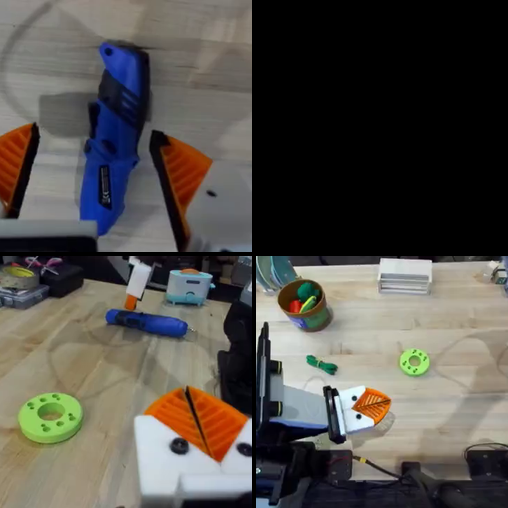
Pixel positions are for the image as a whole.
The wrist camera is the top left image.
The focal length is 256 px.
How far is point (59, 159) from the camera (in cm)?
28.7
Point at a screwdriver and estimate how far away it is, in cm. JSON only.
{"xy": [114, 143], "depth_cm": 23.4}
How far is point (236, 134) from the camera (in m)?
0.269
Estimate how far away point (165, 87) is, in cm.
25.3
